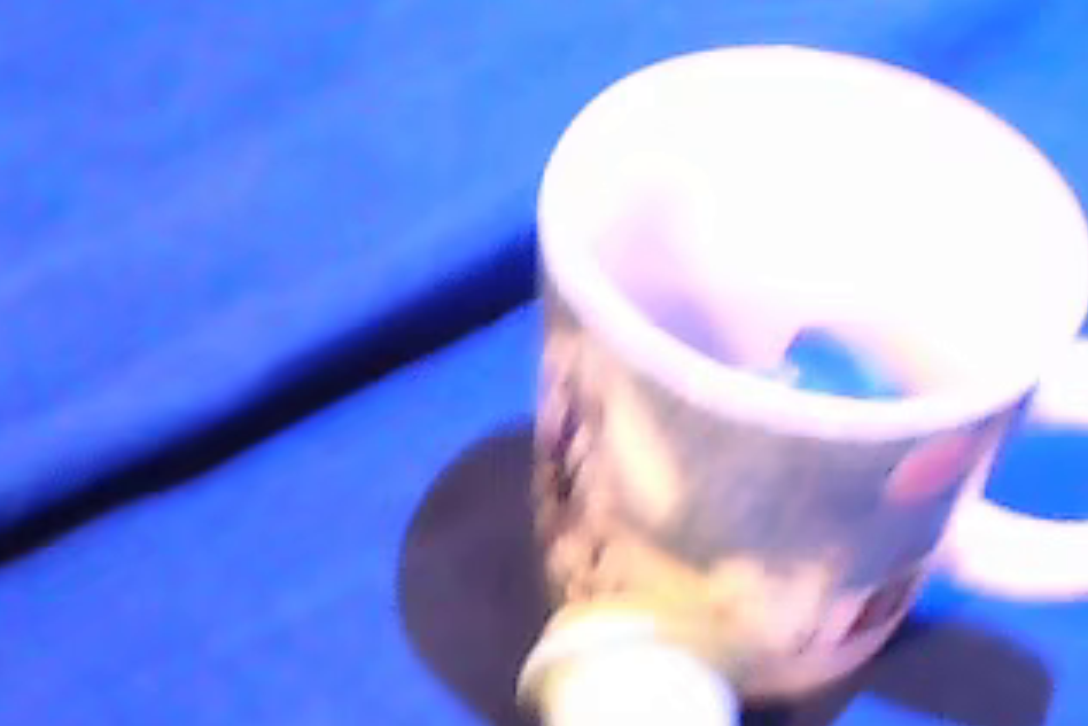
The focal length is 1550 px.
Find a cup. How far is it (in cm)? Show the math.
Pixel: (748, 197)
Edges: (728, 51), (911, 599)
Size in pixels = √((911 − 728)² + (599 − 51)²) = 578 px
Real size ≈ 9.5 cm
Distance = focal length × real size ÷ size in pixels = 1550 × 9.5 ÷ 578 = 25.5 cm
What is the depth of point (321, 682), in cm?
26.2
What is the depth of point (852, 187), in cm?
26.6
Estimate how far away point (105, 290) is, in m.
0.31
